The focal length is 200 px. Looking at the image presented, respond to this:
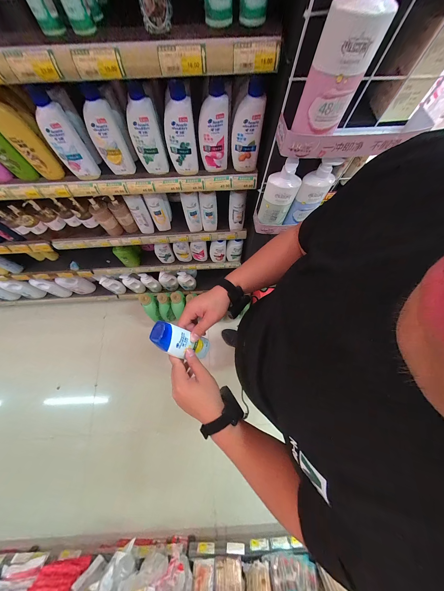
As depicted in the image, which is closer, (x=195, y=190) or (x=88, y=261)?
(x=195, y=190)

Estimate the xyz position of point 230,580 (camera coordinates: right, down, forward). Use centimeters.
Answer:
(4.0, 127.4, 89.3)

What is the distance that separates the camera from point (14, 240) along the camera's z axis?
2.743ft

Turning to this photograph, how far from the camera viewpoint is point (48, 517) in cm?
119.2

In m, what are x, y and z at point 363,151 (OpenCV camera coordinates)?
(0.322, -0.328, 0.456)

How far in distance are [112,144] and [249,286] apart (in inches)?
20.51

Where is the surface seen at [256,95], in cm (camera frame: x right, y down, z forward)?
(7.8, -45.0, 45.0)

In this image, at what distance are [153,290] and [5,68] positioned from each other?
3.524 ft

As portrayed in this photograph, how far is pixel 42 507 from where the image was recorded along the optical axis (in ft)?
4.012

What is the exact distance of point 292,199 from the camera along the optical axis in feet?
1.923

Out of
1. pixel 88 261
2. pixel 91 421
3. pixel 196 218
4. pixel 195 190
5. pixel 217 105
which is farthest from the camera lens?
pixel 91 421

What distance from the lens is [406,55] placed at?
42.5cm

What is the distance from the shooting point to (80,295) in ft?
4.514

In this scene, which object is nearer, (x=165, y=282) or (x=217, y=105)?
(x=217, y=105)

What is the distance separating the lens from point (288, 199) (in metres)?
0.582

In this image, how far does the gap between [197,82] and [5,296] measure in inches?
66.54

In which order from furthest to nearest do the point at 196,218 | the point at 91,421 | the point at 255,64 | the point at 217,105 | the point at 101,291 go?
the point at 91,421 > the point at 101,291 > the point at 196,218 > the point at 217,105 > the point at 255,64

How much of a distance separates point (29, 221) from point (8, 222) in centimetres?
7.3

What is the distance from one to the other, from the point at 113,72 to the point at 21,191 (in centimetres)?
47.7

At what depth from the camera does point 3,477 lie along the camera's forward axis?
1.303m

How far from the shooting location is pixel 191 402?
376mm

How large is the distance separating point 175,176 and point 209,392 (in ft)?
1.985

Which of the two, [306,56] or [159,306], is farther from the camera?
[159,306]
